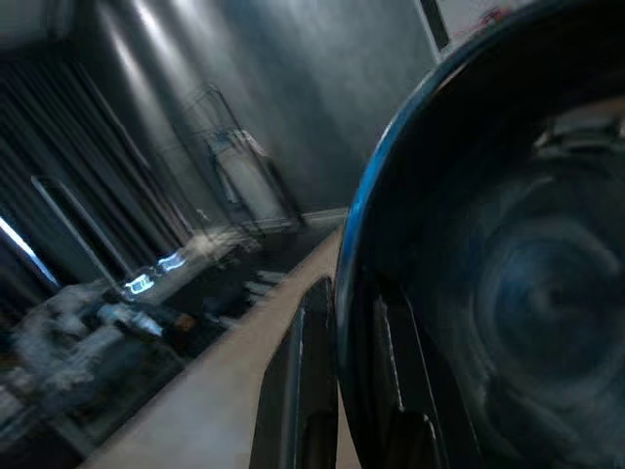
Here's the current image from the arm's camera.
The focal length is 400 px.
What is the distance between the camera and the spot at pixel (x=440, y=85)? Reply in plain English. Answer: The estimated depth of the spot at pixel (x=440, y=85) from the camera is 3.3 inches.
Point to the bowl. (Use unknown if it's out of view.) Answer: (x=508, y=294)
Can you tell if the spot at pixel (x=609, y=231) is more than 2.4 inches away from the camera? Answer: Yes
